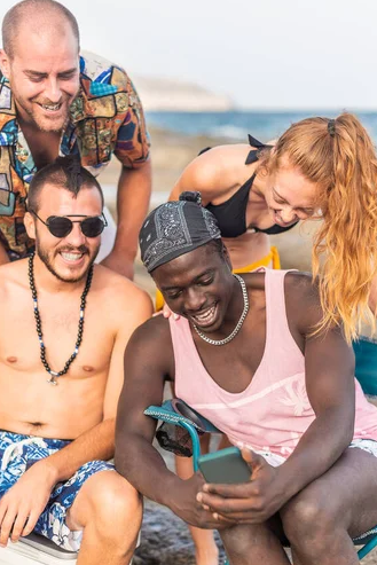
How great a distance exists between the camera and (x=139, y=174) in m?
4.15

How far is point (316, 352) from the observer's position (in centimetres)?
280

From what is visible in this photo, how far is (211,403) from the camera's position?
297cm

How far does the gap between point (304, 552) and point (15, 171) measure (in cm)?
206

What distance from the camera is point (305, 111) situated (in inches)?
1980

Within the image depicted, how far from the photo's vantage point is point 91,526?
8.99ft

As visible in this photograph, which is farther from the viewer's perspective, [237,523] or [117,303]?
[117,303]

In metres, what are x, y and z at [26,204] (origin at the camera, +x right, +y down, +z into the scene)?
(-0.66, -0.32, 3.49)

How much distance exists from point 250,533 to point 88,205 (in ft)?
4.68

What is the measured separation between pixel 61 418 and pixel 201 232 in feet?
3.39

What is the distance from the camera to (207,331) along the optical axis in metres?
2.94

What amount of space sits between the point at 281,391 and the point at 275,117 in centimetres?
4896

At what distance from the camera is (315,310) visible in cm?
285

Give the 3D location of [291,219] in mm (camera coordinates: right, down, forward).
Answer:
(369, -225, 3047)

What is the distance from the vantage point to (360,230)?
9.55 feet

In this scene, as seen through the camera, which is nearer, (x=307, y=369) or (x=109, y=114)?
(x=307, y=369)

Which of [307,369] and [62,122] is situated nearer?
[307,369]

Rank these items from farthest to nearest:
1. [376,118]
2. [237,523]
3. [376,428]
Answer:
1. [376,118]
2. [376,428]
3. [237,523]

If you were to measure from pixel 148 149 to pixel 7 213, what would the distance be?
0.81 m

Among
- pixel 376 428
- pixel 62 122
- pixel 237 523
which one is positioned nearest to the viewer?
pixel 237 523

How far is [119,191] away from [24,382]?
123cm

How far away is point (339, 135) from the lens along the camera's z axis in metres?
2.89

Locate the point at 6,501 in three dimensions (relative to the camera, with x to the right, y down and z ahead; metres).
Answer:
(-0.62, 0.75, 2.86)
